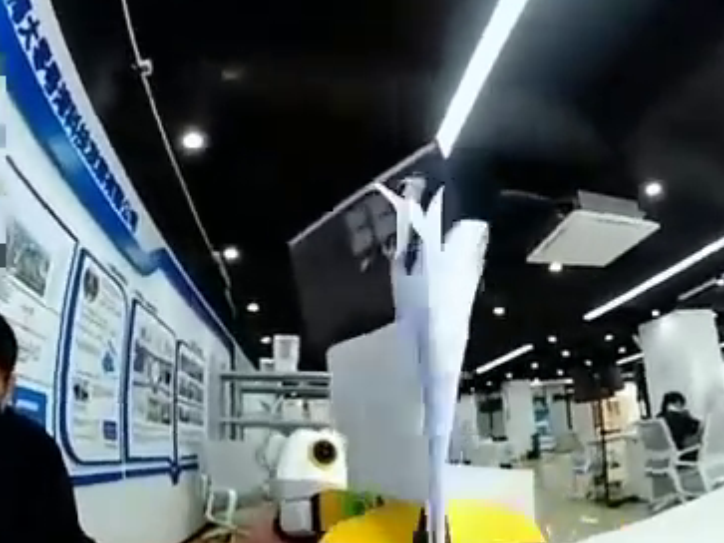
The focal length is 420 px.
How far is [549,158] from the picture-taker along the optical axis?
284.5 cm

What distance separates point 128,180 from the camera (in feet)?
8.041

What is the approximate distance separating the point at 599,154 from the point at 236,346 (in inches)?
204.23

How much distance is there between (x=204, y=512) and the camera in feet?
11.822

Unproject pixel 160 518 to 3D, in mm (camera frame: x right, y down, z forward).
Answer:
(-1621, 1779, 2531)

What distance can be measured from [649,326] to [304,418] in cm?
496.3

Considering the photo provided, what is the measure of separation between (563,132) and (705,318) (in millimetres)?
4524

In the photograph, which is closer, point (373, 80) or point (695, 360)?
point (373, 80)

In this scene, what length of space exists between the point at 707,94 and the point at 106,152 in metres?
3.820

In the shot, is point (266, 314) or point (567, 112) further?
point (266, 314)

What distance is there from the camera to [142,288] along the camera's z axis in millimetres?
2766

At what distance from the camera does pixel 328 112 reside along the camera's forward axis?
2.637m

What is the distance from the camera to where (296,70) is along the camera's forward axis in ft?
7.623

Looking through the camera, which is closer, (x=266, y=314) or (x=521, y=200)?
(x=521, y=200)

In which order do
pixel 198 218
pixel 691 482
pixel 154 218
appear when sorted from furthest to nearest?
pixel 198 218
pixel 154 218
pixel 691 482

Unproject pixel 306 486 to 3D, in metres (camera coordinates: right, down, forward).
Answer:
(-0.049, 0.165, 0.297)

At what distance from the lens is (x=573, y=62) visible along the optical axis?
2.074 meters

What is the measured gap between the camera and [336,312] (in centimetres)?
112.9

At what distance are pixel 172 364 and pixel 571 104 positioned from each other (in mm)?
3671

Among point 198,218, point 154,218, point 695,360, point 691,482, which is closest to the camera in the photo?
point 691,482

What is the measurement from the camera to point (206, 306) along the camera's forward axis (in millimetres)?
4493

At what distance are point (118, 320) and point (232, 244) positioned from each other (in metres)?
1.842

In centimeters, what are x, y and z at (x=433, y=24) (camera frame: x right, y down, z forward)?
(33.6, -136.7, 200.8)
